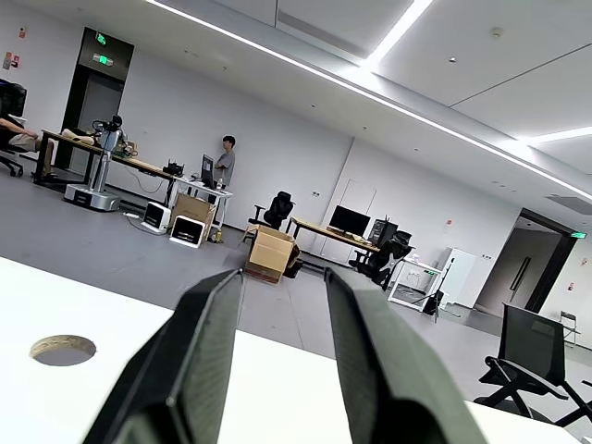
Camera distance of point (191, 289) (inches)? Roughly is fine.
3in
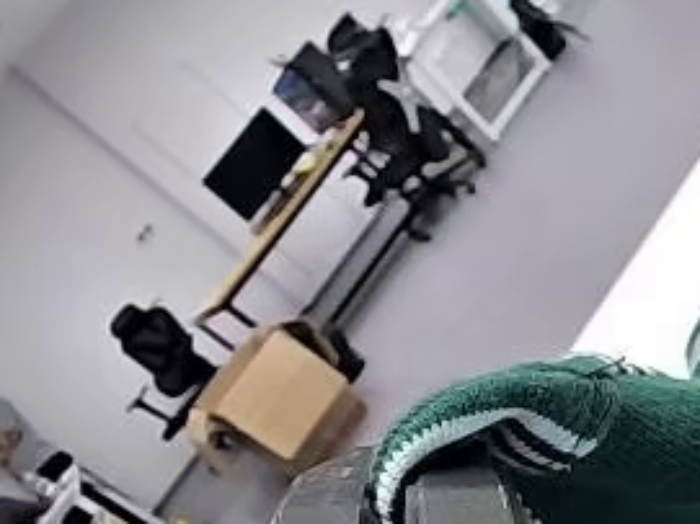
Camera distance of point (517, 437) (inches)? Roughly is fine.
3in
